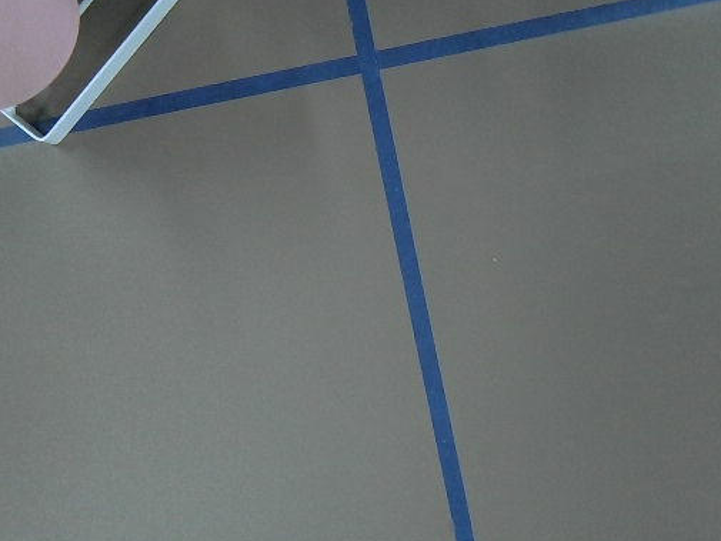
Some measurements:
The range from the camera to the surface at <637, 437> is 14.1 inches.
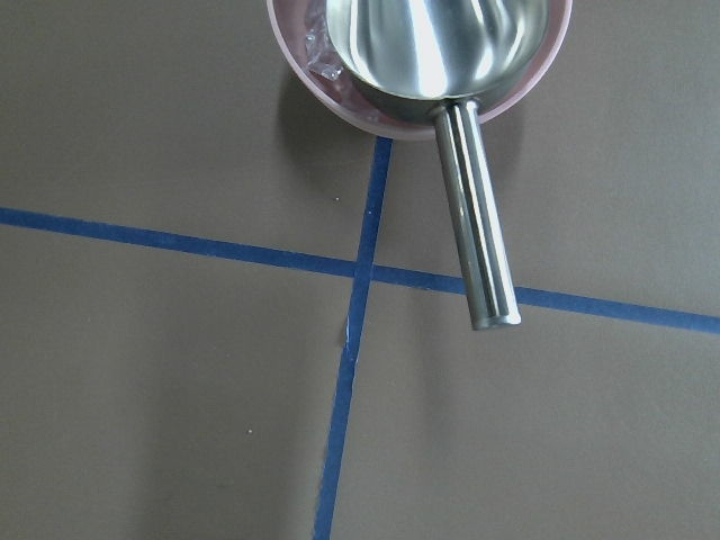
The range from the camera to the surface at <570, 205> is 12.4 inches.
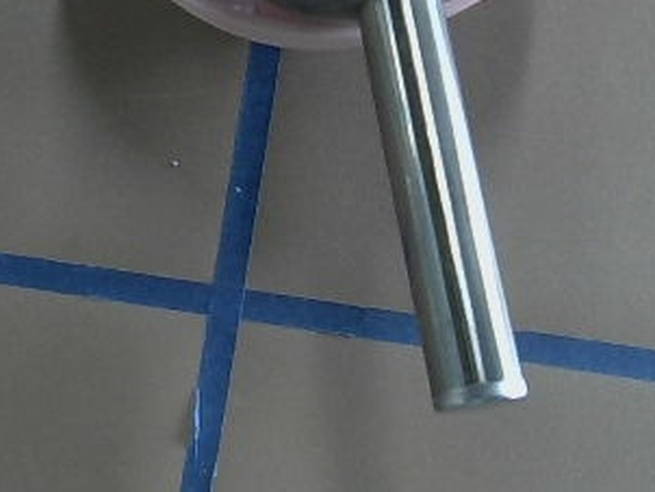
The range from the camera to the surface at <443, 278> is 8.2 inches.
